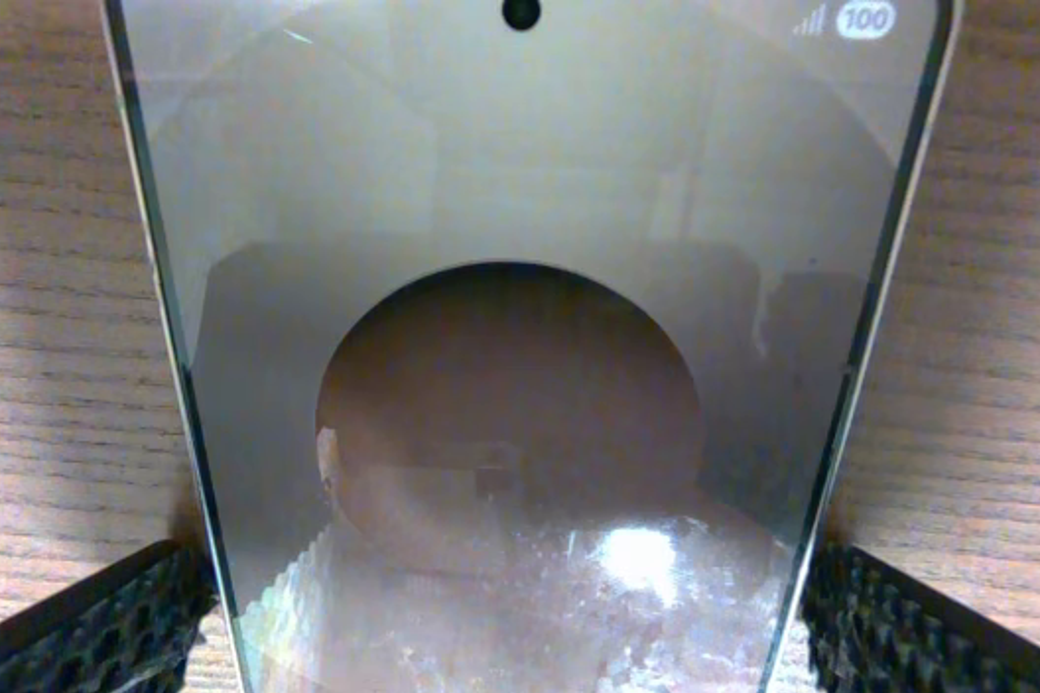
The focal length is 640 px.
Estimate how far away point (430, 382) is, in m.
0.075
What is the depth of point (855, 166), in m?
0.065
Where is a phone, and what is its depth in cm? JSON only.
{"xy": [524, 215], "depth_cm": 6.7}
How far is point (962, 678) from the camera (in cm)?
6.7
